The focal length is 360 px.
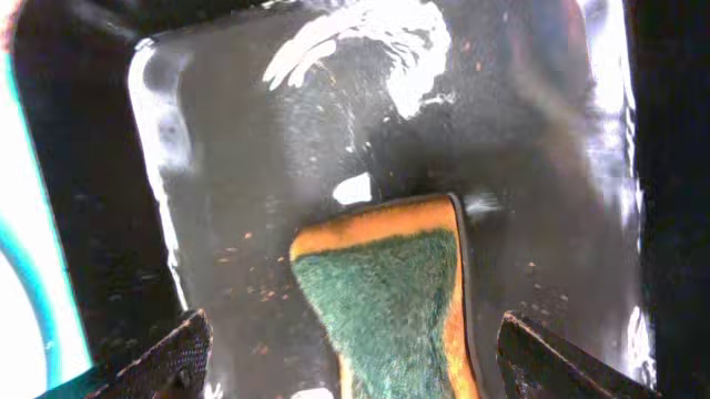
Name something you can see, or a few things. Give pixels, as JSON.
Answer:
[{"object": "ungrasped sponge", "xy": [383, 294]}]

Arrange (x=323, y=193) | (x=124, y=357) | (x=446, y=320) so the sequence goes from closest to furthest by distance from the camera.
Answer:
(x=124, y=357), (x=446, y=320), (x=323, y=193)

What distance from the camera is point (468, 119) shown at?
0.12 metres

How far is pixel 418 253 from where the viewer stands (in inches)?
4.29

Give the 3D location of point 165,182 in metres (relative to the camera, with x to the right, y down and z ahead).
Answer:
(-0.072, -0.006, 0.138)

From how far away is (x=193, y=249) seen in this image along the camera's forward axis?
141mm

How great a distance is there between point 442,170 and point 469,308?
0.167 ft

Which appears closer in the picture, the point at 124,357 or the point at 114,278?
the point at 124,357

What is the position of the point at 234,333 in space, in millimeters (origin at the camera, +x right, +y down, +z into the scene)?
(-47, 54, 144)

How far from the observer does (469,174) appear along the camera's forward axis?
12.2cm

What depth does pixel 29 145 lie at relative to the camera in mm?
101

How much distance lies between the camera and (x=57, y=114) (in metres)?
0.11

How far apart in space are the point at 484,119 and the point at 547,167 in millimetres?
26

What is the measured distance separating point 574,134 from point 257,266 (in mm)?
120

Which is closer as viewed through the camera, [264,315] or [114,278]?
[114,278]

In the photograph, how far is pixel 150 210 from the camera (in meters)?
0.14

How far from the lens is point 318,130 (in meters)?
0.13

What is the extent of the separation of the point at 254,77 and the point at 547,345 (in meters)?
0.12
